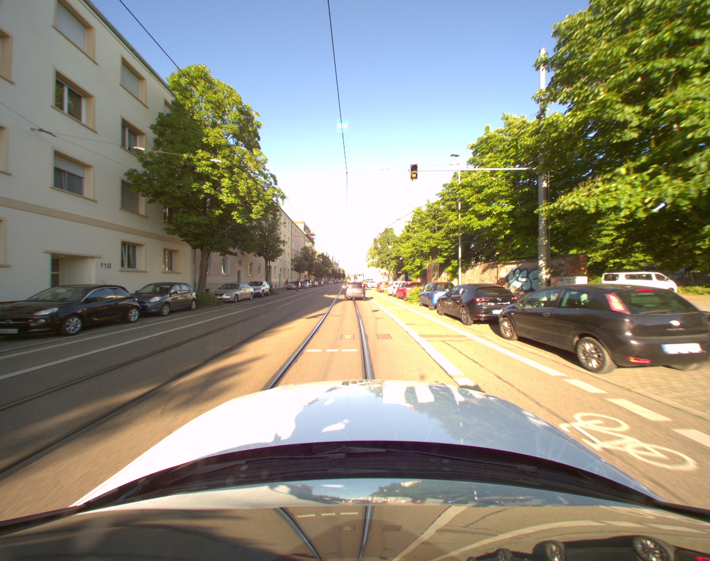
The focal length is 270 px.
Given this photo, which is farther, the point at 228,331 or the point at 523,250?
the point at 523,250

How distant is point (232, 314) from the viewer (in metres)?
12.3

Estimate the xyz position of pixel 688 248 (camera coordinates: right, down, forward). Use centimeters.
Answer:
(936, -85, 756)

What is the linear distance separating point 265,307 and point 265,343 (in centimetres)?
925

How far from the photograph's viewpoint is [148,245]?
15.6 metres

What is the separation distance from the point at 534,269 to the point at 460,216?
5976 millimetres

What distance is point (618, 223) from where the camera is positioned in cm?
883

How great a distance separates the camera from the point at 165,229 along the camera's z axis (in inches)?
590

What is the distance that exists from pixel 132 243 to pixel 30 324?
8782 millimetres

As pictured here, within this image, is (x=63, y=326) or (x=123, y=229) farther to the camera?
(x=123, y=229)

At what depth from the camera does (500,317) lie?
7410 millimetres

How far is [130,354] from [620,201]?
35.4 feet

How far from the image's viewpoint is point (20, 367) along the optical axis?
4797 mm

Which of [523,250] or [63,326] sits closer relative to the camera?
[63,326]

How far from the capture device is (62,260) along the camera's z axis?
11958 mm

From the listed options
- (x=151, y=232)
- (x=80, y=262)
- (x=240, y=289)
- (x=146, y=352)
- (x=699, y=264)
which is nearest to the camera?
(x=146, y=352)

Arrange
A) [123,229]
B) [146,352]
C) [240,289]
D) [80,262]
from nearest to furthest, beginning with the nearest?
[146,352] < [80,262] < [123,229] < [240,289]

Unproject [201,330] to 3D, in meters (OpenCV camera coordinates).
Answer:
(-4.92, 1.58, 8.25)

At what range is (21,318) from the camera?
705 cm

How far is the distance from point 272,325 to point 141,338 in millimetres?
3438

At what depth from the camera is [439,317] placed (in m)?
11.2

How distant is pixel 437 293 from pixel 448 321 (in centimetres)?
383

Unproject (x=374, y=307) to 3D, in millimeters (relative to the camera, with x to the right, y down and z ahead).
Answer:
(845, 1594, 15177)
